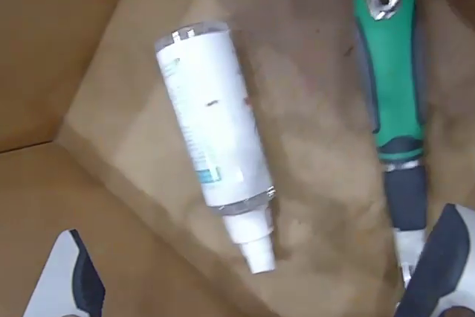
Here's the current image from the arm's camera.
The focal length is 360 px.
1. 20mm of clearance, enough for the white spray bottle?
No
2. Compute the norm of the vector from the white spray bottle near column 213, row 121 to the green-handled screwdriver near column 392, row 77. Measure in mm. Tell me briefly.
Straight line: 88mm.
3. Estimate the actual length of the white spray bottle. Measure in mm. Answer in a sentence.
That's around 139mm.
4. i need the depth for the white spray bottle
Measure in mm. Answer in a sentence.
The camera is 179mm from the white spray bottle.
